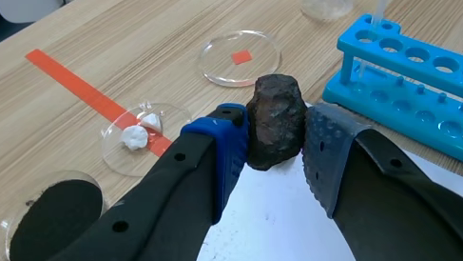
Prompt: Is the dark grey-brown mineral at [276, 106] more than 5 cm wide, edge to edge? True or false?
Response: False

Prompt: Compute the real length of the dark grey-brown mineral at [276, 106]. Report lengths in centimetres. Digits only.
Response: 3.4

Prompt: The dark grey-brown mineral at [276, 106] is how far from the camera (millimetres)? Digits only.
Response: 136

